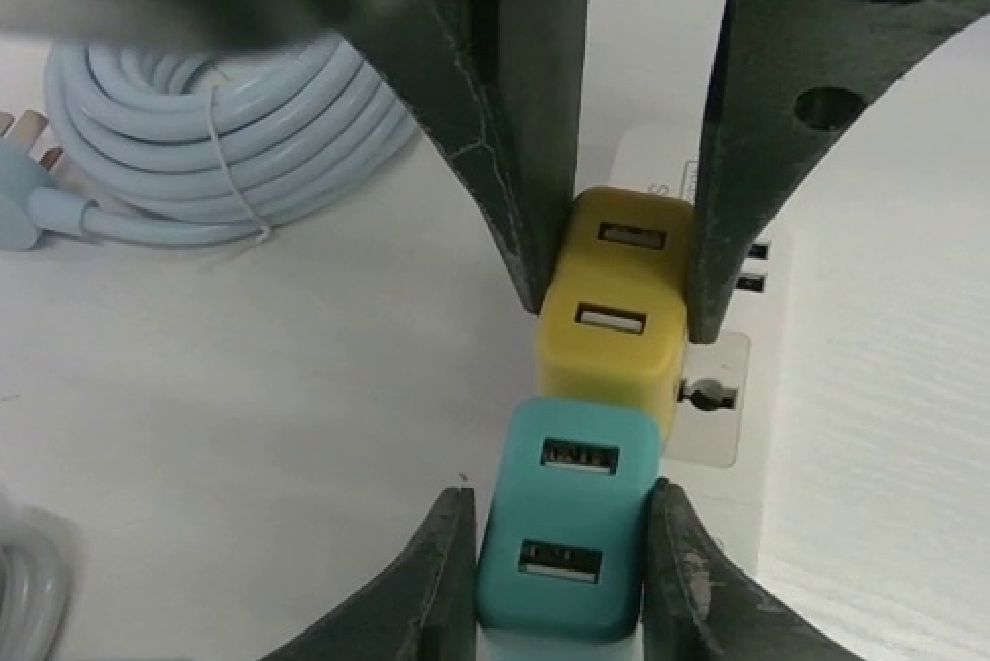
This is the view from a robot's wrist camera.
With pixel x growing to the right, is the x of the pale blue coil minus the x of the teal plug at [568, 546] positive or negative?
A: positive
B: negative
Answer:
B
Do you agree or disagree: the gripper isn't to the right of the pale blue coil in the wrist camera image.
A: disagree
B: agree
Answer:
A
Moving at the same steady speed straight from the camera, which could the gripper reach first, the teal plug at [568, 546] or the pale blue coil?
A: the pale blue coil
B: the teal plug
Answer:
B
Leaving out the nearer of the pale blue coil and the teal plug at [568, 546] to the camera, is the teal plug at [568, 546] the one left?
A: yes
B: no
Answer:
B
